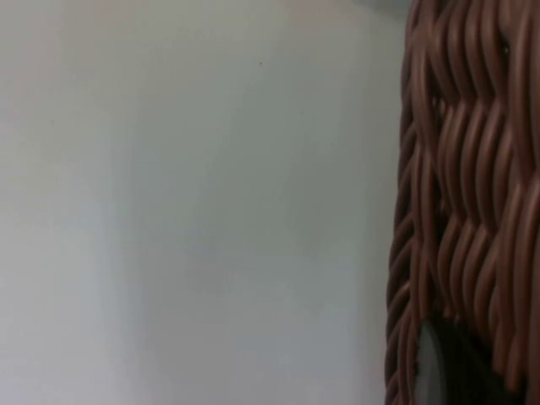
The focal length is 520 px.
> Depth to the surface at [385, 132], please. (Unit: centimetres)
26.0
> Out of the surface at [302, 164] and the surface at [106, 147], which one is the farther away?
surface at [302, 164]
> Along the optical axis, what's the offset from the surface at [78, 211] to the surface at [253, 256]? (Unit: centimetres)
3.5
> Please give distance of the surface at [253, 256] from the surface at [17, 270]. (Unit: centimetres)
9.8
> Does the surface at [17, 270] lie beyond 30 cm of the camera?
No
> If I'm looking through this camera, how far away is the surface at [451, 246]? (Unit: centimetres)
14.8
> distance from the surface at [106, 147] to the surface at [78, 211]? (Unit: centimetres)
2.8
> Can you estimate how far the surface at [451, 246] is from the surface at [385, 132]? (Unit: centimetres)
12.3
